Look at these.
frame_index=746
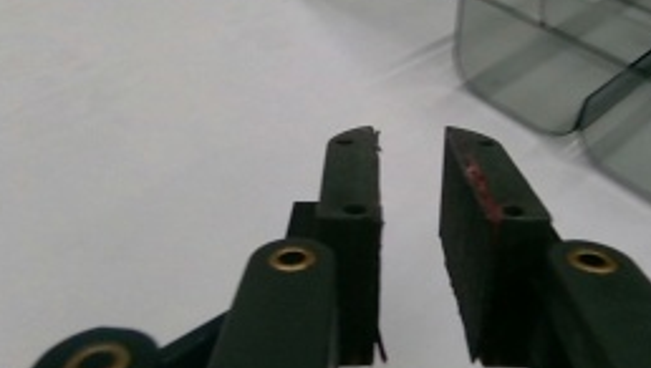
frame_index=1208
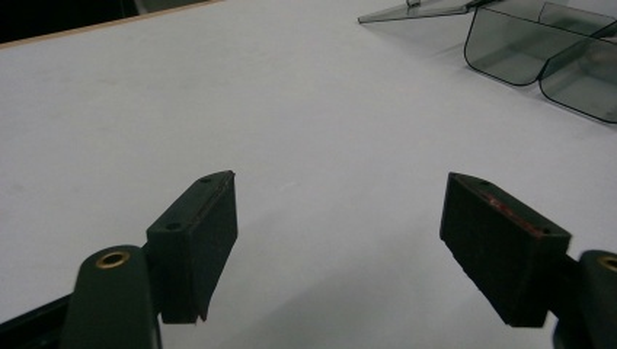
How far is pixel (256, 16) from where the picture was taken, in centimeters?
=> 34.9 centimetres.
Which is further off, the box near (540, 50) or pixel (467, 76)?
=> Pixel (467, 76).
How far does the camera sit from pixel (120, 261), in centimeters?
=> 6.6 centimetres.
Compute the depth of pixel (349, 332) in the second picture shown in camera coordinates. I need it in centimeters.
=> 11.3 centimetres.
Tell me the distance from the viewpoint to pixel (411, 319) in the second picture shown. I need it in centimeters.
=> 11.6 centimetres.
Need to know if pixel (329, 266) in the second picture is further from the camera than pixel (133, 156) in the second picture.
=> No.
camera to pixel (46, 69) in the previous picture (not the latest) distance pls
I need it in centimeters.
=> 25.2 centimetres.
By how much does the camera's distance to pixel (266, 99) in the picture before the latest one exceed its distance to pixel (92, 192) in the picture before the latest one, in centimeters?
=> 3.2 centimetres.
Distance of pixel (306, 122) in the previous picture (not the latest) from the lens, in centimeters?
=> 22.1 centimetres.
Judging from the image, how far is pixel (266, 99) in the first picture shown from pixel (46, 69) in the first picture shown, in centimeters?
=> 10.6 centimetres.
